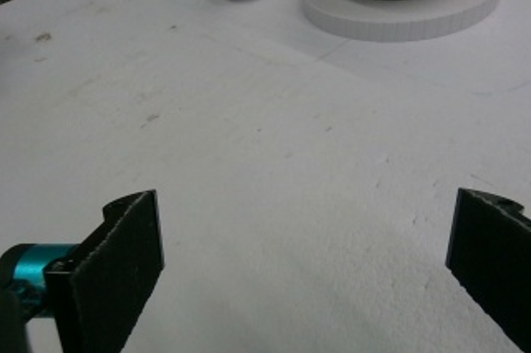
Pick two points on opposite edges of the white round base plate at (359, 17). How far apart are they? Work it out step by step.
Physical size: about 13.4 cm
Edge pixels: (309, 19), (482, 19)
Size in pixels = 482 - 309 = 173 px
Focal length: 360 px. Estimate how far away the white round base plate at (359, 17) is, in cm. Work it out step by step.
Distance from the camera = focal length * physical size / size in pixels = 360 * 13.4 / 173 = 27.9 cm
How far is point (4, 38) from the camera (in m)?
0.407
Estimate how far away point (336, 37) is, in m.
0.293
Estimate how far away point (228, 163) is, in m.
0.217
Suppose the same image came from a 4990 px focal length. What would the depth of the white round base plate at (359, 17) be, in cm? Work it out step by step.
Distance from the camera = focal length * physical size / size in pixels = 4990 * 13.4 / 173 = 386.5 cm
